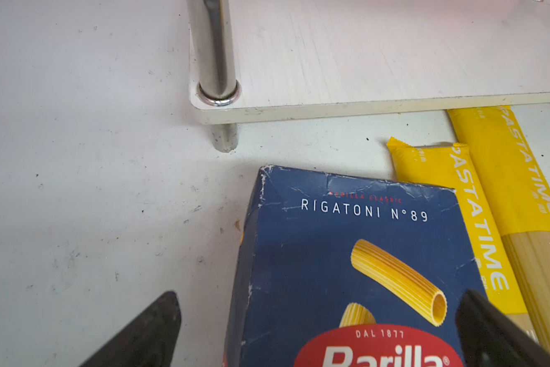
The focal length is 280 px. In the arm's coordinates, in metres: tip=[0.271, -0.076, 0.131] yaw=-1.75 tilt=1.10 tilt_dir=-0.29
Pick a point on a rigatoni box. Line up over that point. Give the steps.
Rigatoni box: at (357, 270)
Where the gripper would land: (291, 328)
Error right in the picture ≈ 0.037 m
Error up in the picture ≈ 0.027 m
Picture right, in the arm's axes = (cos(yaw), sin(yaw)) = (cos(-1.75), sin(-1.75)) = (-0.178, -0.984)
Picture up, in the arm's axes = (-sin(yaw), cos(yaw)) = (0.984, -0.178)
Move = error right * picture right + error up * picture up = 0.037 * (-0.178, -0.984) + 0.027 * (0.984, -0.178) = (0.020, -0.041) m
Target = tip + move = (0.271, -0.076) + (0.020, -0.041) = (0.291, -0.117) m
Distance to move = sqrt(0.020^2 + (-0.041)^2) = 0.046 m
Lined up to begin with (within 0.02 m)? 0.046 >= 0.02, so no
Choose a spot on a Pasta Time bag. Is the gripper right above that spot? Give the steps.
Pasta Time bag: at (440, 166)
Where the gripper would land: (291, 328)
Error right in the picture ≈ 0.142 m
Error up in the picture ≈ 0.126 m
Picture right, in the arm's axes = (cos(yaw), sin(yaw)) = (cos(-1.75), sin(-1.75)) = (-0.178, -0.984)
Picture up, in the arm's axes = (-sin(yaw), cos(yaw)) = (0.984, -0.178)
Move = error right * picture right + error up * picture up = 0.142 * (-0.178, -0.984) + 0.126 * (0.984, -0.178) = (0.099, -0.162) m
Target = tip + move = (0.271, -0.076) + (0.099, -0.162) = (0.370, -0.238) m
Distance to move = sqrt(0.099^2 + (-0.162)^2) = 0.190 m
Lined up (within 0.02 m)? 0.190 >= 0.02, so no
